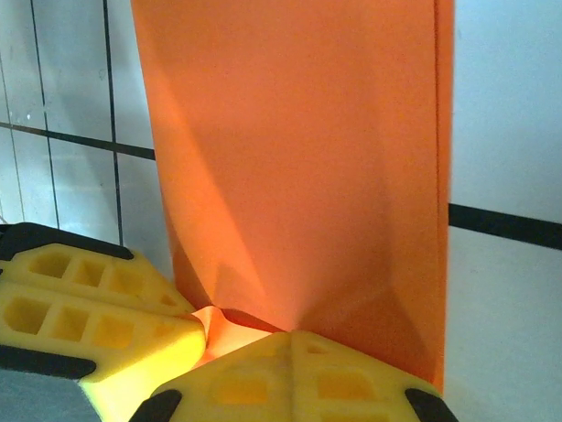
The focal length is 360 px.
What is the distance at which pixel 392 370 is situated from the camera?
6.9cm

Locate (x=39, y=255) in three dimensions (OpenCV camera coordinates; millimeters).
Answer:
(-78, 14, 115)

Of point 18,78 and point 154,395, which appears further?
point 18,78

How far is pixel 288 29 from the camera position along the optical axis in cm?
7.8

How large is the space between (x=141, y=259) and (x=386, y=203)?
96 millimetres

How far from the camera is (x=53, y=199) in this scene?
235mm

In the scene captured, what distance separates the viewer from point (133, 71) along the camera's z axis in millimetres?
135

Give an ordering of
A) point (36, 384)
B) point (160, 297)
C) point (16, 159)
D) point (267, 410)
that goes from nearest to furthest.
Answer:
point (267, 410) → point (36, 384) → point (160, 297) → point (16, 159)

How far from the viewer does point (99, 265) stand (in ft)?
0.402

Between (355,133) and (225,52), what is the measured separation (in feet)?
0.141

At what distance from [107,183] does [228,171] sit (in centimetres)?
9.4

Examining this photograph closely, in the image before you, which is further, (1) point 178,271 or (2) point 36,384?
(1) point 178,271

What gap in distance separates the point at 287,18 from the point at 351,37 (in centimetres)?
1.7

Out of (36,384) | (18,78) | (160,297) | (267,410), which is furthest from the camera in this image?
(18,78)

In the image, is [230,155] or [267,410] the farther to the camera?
[230,155]

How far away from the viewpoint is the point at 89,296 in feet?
0.366

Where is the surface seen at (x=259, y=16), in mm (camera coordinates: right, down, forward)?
(-5, -44, 82)

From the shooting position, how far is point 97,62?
156mm

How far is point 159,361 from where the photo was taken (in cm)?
10.9

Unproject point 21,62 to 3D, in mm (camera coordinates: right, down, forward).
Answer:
(-171, -98, 239)

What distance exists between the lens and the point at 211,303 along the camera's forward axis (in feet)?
0.393

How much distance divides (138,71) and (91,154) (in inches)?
2.51

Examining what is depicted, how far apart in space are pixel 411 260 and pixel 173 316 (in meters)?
0.081
